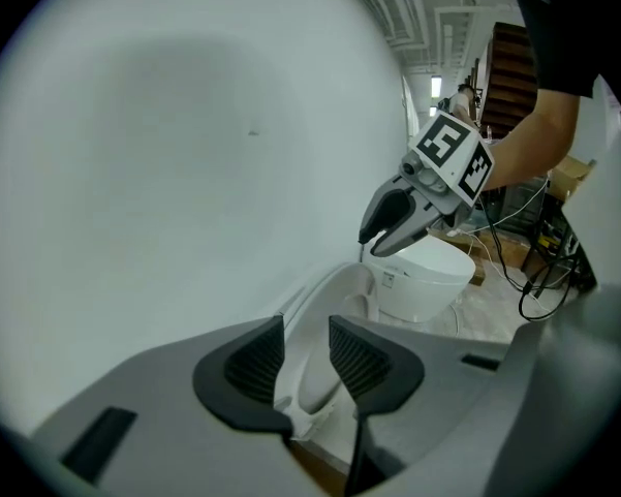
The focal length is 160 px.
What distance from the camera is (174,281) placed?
0.221 metres

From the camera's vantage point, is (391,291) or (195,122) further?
(391,291)

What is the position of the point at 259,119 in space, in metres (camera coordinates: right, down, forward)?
(-0.110, -0.284, 0.272)

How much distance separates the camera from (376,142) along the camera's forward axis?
81.4 cm

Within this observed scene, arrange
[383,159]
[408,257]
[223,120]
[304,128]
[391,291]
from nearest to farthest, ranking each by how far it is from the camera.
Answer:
[223,120]
[304,128]
[408,257]
[391,291]
[383,159]

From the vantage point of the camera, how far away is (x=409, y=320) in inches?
33.72

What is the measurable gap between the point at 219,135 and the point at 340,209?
0.495 metres

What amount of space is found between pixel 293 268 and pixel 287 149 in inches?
13.27

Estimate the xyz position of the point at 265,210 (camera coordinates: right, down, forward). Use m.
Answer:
(-0.106, -0.089, 0.348)

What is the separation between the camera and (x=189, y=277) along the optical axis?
0.244 metres

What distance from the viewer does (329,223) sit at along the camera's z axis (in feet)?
1.899

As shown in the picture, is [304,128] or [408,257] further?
[408,257]

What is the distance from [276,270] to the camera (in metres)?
0.418

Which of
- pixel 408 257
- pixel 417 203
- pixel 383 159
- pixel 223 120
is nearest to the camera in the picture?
pixel 417 203

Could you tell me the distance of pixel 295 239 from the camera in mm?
450

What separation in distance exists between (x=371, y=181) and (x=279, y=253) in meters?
0.746

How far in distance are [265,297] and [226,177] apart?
12.12 inches

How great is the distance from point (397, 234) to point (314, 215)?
33.8cm

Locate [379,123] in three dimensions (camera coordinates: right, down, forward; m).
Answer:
(0.462, -0.826, 0.816)

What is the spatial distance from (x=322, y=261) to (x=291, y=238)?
0.695 ft

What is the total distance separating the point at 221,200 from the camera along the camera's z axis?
0.871ft

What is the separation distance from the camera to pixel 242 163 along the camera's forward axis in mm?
276

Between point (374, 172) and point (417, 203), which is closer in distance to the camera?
point (417, 203)
